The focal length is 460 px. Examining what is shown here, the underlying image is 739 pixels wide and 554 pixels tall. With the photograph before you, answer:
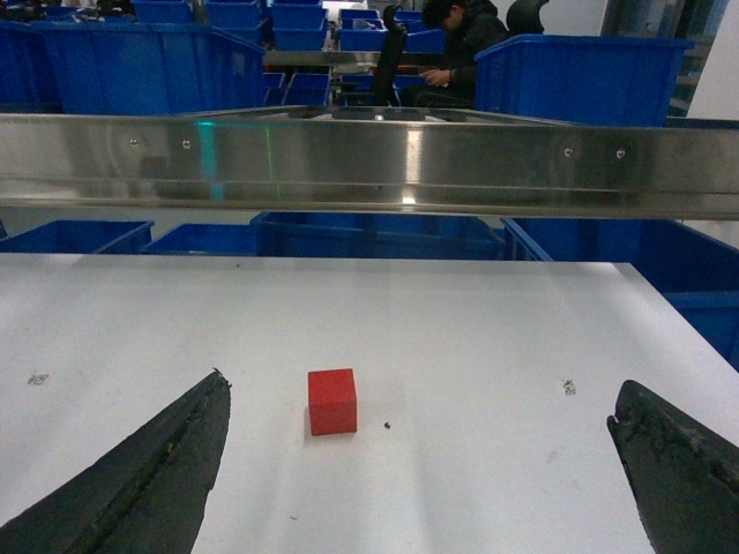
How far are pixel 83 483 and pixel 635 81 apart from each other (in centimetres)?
110.3

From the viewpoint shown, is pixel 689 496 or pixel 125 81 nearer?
pixel 689 496

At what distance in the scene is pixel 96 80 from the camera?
917 mm

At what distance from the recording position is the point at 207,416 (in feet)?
0.281

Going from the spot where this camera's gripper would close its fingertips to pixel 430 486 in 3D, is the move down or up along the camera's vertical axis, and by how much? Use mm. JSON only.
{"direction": "down", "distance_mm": 113}

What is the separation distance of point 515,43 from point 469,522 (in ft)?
3.013

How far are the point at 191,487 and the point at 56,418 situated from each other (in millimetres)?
363

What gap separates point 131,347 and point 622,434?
448 millimetres

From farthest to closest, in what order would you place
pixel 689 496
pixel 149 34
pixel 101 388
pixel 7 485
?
pixel 149 34, pixel 101 388, pixel 7 485, pixel 689 496

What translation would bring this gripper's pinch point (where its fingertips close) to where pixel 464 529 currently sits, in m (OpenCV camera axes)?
(0.043, 0.129, 0.190)

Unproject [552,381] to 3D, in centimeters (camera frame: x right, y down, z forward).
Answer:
(15.2, 8.3, 41.2)

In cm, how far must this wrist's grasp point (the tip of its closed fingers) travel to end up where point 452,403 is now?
29.7

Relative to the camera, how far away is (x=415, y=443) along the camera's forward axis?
1.140 feet

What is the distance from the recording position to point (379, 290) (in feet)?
1.758

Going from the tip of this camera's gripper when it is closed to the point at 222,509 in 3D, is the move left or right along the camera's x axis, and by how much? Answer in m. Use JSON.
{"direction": "left", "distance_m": 0.112}

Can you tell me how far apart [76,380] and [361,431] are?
0.838 ft

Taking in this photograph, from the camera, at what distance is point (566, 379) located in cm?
41.6

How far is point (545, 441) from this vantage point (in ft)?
1.157

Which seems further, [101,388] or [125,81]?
[125,81]

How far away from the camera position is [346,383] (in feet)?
1.150

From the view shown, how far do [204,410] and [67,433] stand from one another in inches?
13.71

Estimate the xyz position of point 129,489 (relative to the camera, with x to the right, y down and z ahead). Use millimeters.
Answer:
(-36, 29, 67)

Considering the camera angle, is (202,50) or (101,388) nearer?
(101,388)

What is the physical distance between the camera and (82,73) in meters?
0.910

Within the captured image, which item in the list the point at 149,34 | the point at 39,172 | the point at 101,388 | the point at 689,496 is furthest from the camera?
the point at 149,34

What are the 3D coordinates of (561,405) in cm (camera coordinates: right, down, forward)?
(15.0, 9.8, 38.6)

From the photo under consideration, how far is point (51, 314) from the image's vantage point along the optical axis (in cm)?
48.1
